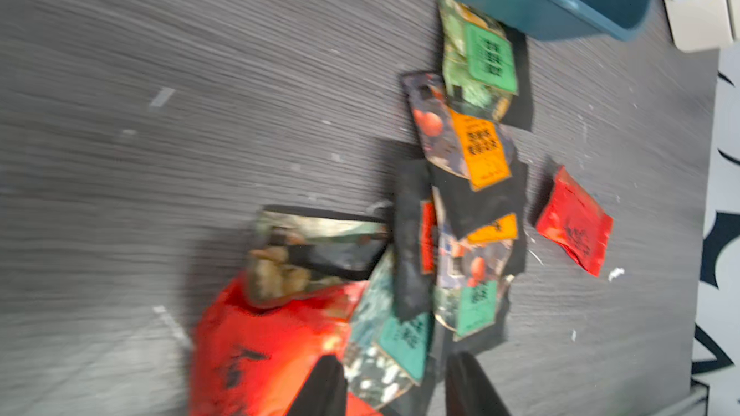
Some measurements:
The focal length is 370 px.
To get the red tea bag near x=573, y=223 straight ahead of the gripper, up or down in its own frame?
Down.
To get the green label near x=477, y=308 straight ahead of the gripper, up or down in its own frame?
Down.
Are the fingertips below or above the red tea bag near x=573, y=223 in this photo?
Below.
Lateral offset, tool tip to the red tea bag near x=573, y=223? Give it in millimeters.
Right 155 millimeters.
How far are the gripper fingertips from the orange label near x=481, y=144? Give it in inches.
About 6.1 inches.
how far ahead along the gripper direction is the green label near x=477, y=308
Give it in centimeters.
About 9.8 centimeters.
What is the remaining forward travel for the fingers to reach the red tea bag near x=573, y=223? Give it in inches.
About 7.5 inches.
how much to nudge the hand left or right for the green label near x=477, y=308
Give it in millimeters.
Right 54 millimeters.
